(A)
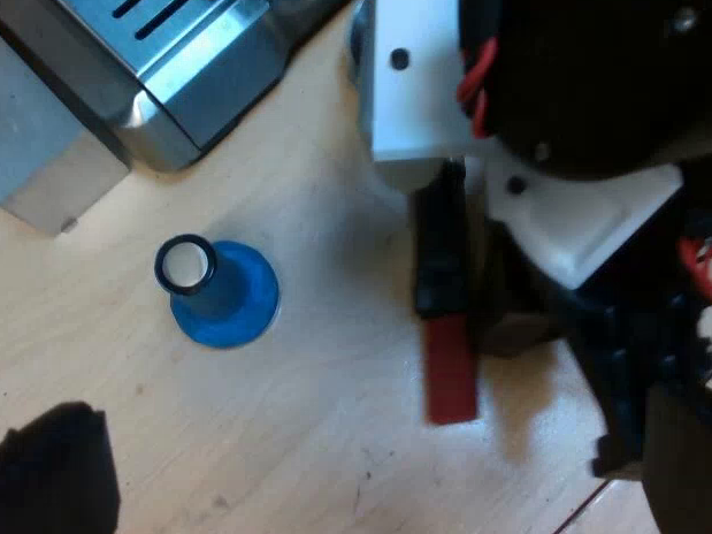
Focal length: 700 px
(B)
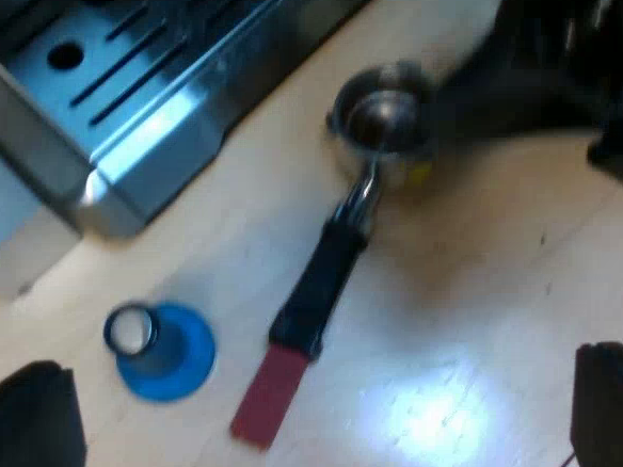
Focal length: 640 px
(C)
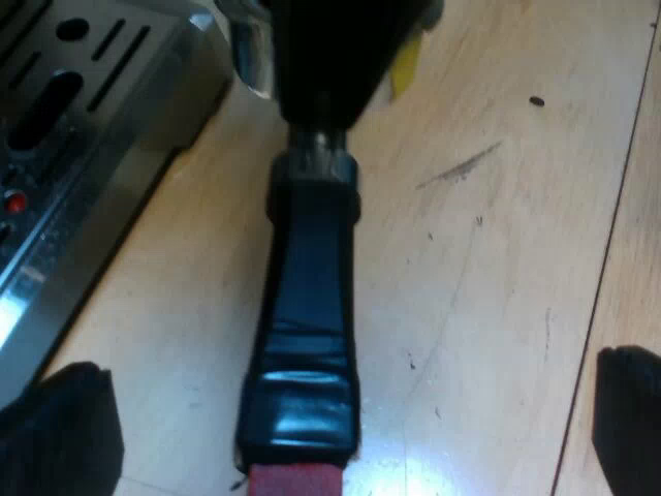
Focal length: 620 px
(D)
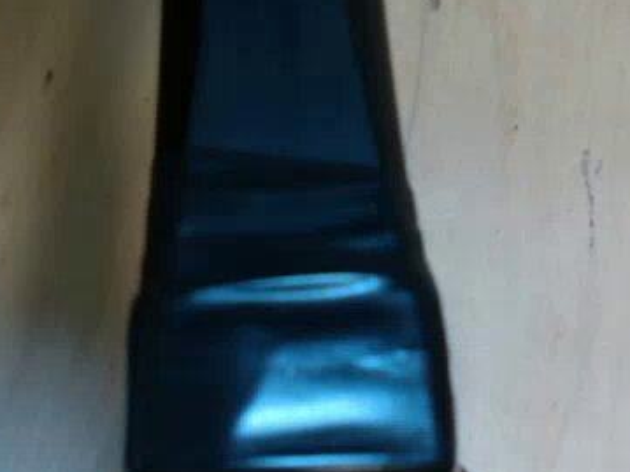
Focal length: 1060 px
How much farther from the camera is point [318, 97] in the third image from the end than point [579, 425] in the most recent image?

11.8 centimetres

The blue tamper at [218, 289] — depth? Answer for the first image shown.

28.2 centimetres

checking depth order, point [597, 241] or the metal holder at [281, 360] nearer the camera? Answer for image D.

the metal holder at [281, 360]

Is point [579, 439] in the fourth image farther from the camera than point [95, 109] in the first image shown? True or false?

false

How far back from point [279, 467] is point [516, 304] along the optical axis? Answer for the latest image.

20.3 centimetres

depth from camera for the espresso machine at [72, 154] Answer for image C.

31.4 centimetres

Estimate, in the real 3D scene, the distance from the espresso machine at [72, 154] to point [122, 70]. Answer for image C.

5.8 centimetres

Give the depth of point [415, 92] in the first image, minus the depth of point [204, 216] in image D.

9.0 centimetres

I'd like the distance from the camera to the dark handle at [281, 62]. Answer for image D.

9.7 centimetres

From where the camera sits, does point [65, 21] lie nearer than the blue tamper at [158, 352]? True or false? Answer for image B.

false

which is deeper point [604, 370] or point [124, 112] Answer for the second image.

point [124, 112]

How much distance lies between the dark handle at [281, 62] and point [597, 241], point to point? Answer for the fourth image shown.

21.1 centimetres

